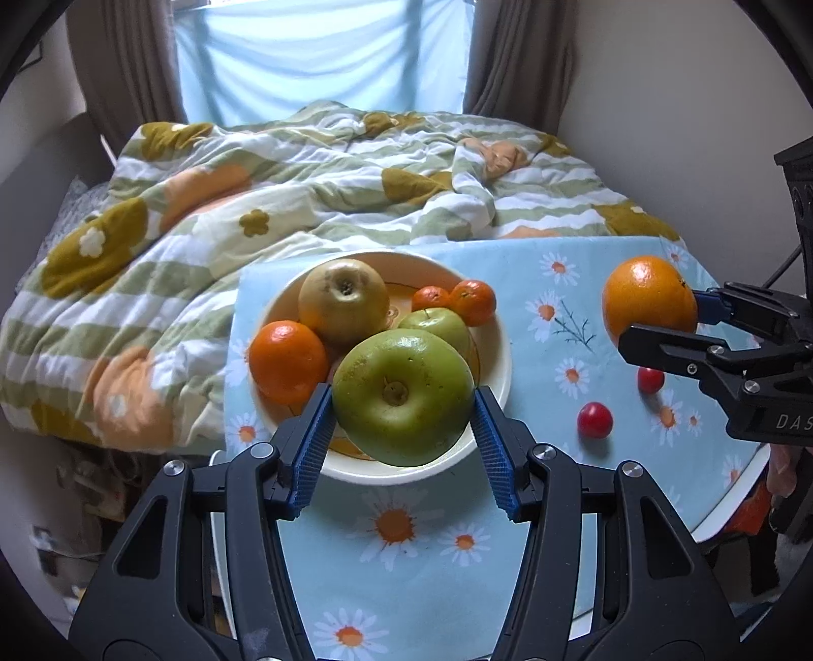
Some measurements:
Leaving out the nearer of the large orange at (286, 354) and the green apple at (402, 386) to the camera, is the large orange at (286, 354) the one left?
Yes
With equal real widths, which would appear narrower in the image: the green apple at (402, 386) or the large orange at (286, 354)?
The large orange
